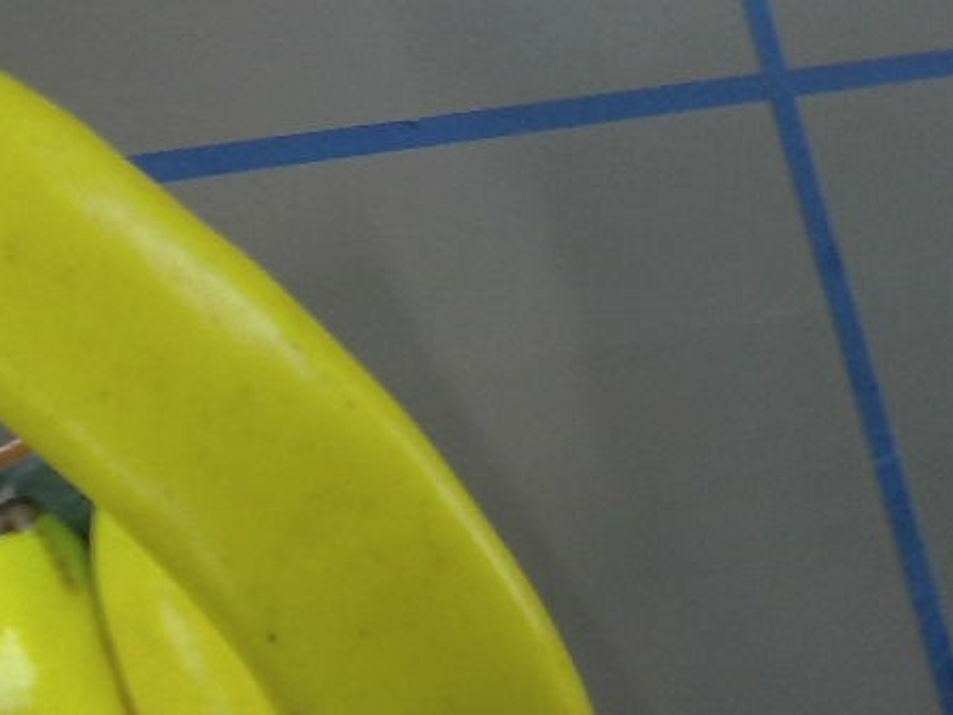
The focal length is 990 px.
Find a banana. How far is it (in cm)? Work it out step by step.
Location: (132, 347)
Edge pixels: (128, 527), (337, 346)
Size in the image = sqrt((337 - 128)^2 + (527 - 346)^2) = 276 px
Actual size ≈ 3.5 cm
Depth = focal length * actual size / size in the image = 990 * 3.5 / 276 = 12.6 cm
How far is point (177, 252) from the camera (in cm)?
12.2
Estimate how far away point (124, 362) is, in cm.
11.8
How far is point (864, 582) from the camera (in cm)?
33.4
